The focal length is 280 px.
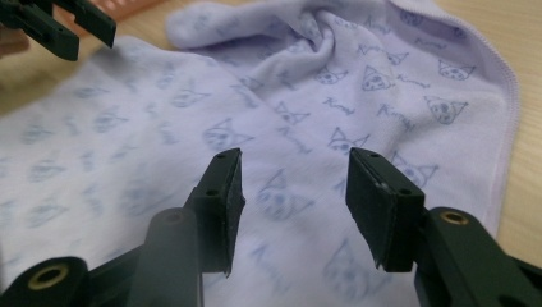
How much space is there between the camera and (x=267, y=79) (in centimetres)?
26.4

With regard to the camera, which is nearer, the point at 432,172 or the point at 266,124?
the point at 432,172

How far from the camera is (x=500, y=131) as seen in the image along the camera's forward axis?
19.1 centimetres

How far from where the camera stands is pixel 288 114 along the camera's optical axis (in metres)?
0.230

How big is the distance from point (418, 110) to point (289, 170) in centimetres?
11.2

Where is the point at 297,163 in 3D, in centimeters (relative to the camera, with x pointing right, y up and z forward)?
(1.9, -0.7, 19.8)

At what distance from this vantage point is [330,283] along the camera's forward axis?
0.477ft

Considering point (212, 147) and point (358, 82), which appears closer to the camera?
point (212, 147)

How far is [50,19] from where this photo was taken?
0.233 metres

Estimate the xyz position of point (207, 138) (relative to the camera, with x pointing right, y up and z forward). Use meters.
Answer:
(-0.050, 0.011, 0.221)

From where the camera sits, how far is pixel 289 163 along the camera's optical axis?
19.9 centimetres

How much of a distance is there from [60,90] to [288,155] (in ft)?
0.892

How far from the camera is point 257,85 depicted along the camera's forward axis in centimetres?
26.0

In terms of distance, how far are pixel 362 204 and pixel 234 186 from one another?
4.1cm

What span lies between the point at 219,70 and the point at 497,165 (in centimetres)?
23.6

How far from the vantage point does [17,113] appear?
0.287m

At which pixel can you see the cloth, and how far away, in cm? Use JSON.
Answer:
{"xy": [307, 96], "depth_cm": 24.2}

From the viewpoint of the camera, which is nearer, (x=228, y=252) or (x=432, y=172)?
(x=228, y=252)
